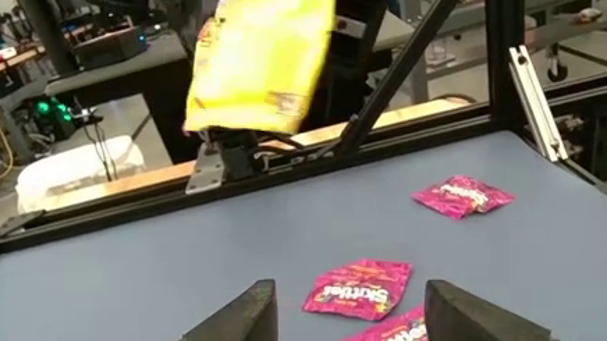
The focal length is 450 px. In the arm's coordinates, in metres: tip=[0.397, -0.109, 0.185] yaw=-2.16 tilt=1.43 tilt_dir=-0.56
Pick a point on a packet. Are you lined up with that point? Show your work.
Packet: pixel (462, 196)
Going straight down, the gripper lands: below the image
Error right in the image ≈ 0.116 m
Error up in the image ≈ 0.350 m
Image right, in the arm's axes = (cos(yaw), sin(yaw)) = (cos(-2.16), sin(-2.16)) = (-0.556, -0.831)
Image up, in the arm's axes = (-sin(yaw), cos(yaw)) = (0.831, -0.556)
Move = error right × image right + error up × image up = 0.116 × (-0.556, -0.831) + 0.350 × (0.831, -0.556) = (0.226, -0.291) m
Target = tip + move = (0.397, -0.109) + (0.226, -0.291) = (0.623, -0.400) m
Length of the move = √(0.226² + (-0.291)²) = 0.368 m
Lined up (within 0.02 m)? 0.368 ≥ 0.02, so no
